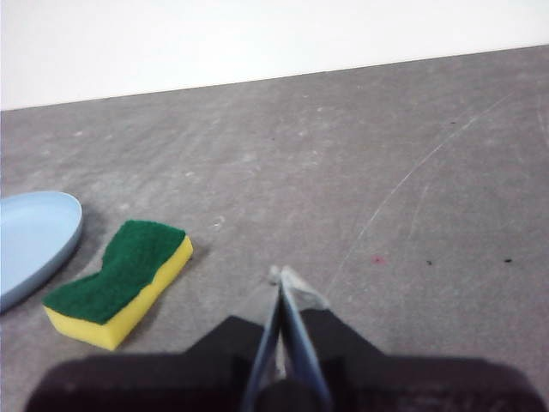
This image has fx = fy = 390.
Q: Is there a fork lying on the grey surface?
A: No, there's no fork.
Q: Need depth of the table @ (412, 172) from the camera. Use a full sentence.
A: The estimated depth of the table @ (412, 172) from the camera is 39.4 centimetres.
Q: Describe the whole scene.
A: A green and yellow sponge lies on a worn grey surface, next to a light blue plate that is partly cut off at the left edge. The gripper's fingers show at the bottom of the view, and the background beyond the surface is plain white.
Q: Report the depth difference of the sponge @ (120, 280) with respect to pixel (154, 372). Use a full sentence.
A: The sponge @ (120, 280) is more remote from the camera than pixel (154, 372) by 23.1 centimetres.
Q: Using depth, how far is pixel (496, 319) from the sponge @ (120, 280)? Use a full sentence.
A: A string stretched from pixel (496, 319) to the sponge @ (120, 280) would measure 25.5 centimetres.
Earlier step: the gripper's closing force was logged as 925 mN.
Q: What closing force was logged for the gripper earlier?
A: The logged closing force was 925 mN.
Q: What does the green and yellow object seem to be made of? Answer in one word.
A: Sponge
